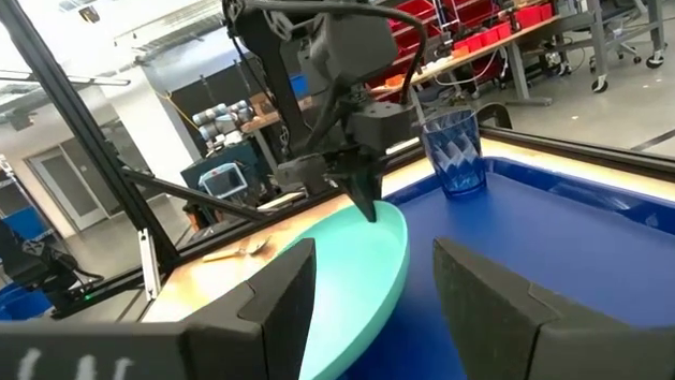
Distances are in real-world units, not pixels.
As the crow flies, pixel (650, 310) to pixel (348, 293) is 24.3 centimeters.
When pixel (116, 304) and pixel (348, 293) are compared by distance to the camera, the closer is pixel (348, 293).
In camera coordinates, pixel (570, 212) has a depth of 38.4 centimeters.
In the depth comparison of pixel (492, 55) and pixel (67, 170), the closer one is pixel (492, 55).
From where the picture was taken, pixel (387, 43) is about 30.3 centimeters away.
